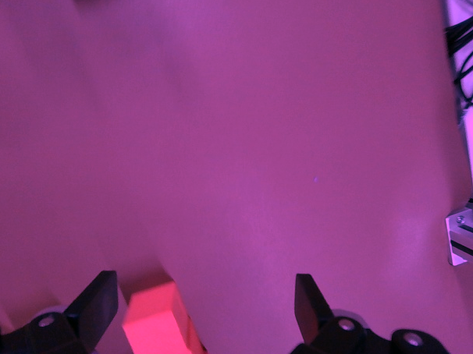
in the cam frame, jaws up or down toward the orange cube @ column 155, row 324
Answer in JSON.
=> {"result": "down"}
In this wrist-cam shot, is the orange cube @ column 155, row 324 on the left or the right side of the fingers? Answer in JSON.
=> {"result": "left"}
